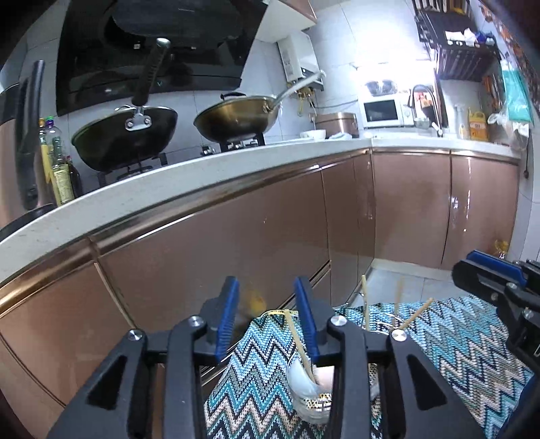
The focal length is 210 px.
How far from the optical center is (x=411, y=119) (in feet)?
3.416

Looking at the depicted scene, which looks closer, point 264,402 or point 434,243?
point 264,402

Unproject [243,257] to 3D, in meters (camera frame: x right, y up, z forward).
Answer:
(-0.045, -0.057, 0.392)

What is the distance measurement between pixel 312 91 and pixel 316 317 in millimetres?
1762

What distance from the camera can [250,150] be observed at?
14.28 inches

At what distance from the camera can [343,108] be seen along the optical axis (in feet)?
4.551

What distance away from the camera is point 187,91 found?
76.7cm

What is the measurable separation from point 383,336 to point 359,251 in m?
0.940

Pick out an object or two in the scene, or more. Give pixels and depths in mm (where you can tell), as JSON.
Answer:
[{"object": "zigzag-patterned cloth", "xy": [256, 382], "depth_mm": 273}, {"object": "leaning wooden chopstick", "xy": [295, 338]}, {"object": "clear cup", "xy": [311, 403]}, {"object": "white spoon", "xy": [300, 375], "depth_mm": 157}]

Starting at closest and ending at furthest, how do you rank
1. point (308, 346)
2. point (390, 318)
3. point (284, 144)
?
1. point (308, 346)
2. point (390, 318)
3. point (284, 144)

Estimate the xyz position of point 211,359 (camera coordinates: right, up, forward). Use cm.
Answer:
(-2.1, -5.0, 6.6)

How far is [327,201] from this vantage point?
613 millimetres

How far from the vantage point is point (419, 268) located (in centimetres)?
96.2

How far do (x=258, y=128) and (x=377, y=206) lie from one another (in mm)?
783

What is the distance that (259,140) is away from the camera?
2.357ft

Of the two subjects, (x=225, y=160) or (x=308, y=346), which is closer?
(x=308, y=346)

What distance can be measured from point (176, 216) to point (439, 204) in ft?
3.708

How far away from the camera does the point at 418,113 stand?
3.252 ft
